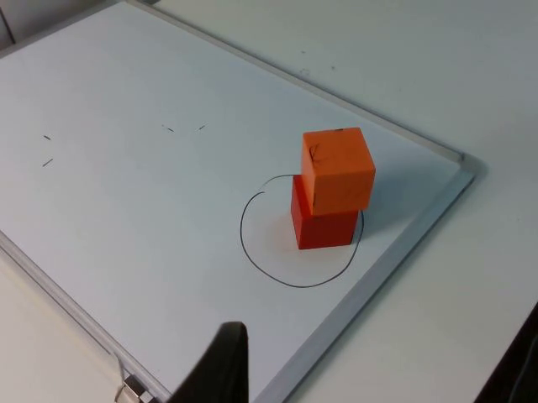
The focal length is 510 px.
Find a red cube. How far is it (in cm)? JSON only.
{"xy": [328, 230], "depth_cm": 46.6}
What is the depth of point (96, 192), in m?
0.530
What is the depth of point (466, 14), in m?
0.774
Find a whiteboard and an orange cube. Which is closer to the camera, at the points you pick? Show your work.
Whiteboard: pixel (145, 130), depth ≈ 59.4 cm
Orange cube: pixel (337, 164), depth ≈ 41.6 cm
Compare the depths: 41.6 < 59.4
Closer to the camera: orange cube
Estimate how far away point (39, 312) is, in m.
0.445
